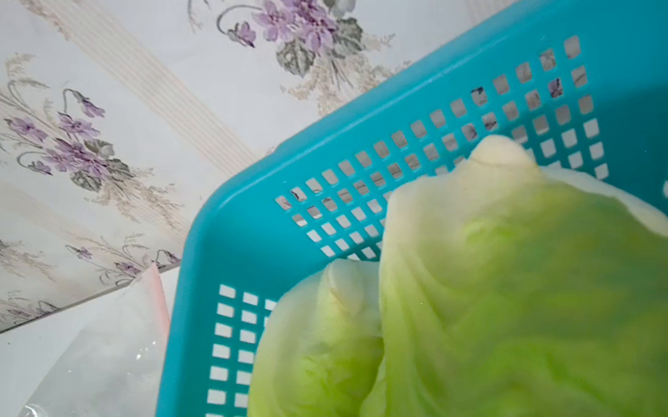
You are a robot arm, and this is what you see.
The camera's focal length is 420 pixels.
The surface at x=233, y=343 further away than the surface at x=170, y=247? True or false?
false
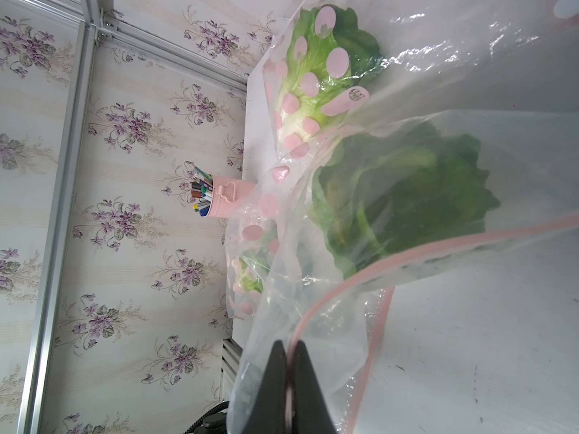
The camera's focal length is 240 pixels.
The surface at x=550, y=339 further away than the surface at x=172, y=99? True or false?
false
